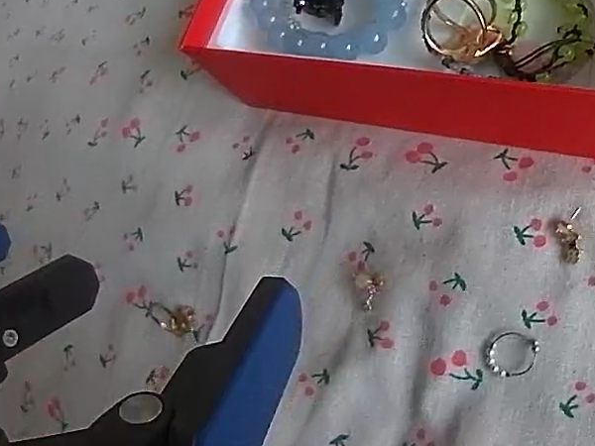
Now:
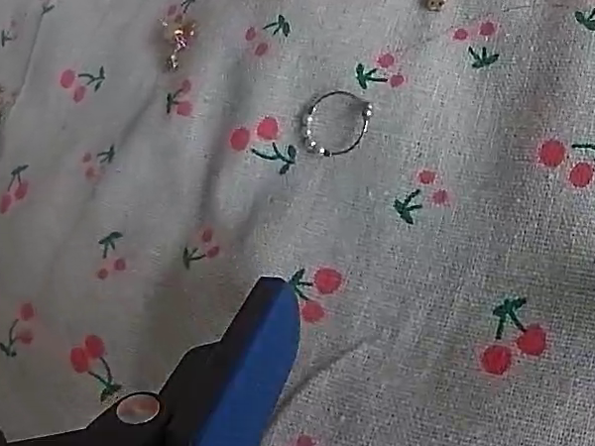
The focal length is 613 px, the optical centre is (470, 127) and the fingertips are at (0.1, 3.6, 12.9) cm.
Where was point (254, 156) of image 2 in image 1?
[451, 378]
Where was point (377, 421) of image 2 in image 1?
out of view
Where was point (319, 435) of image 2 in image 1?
out of view
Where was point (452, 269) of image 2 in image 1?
out of view
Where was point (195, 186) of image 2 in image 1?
[405, 399]
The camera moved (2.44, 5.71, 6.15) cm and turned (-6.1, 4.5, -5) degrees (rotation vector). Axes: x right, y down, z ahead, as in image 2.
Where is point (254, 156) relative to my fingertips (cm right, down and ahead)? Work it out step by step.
In image 1: (451, 378)
Lens distortion: too large to triangulate
Estimated depth ≈ 14.5 cm
Right of the camera ≈ -5.3 cm
Down from the camera ≈ 0.7 cm
From the fingertips = (right, down, depth) - fingertips = (-5.3, 0.7, 14.5) - (0.1, 3.6, 12.9) = (-5.4, -2.9, 1.6) cm
If I closed now, would that point be between the fingertips? no
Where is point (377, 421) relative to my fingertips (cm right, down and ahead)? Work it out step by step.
In image 1: out of view, so can't triangulate
Estimated depth ≈ 11.1 cm
Right of the camera ≈ -1.9 cm
Down from the camera ≈ 5.9 cm
From the fingertips = (right, down, depth) - fingertips = (-1.9, 5.9, 11.1) - (0.1, 3.6, 12.9) = (-2.0, 2.3, -1.8) cm
If I closed now, would that point be between the fingertips? maybe
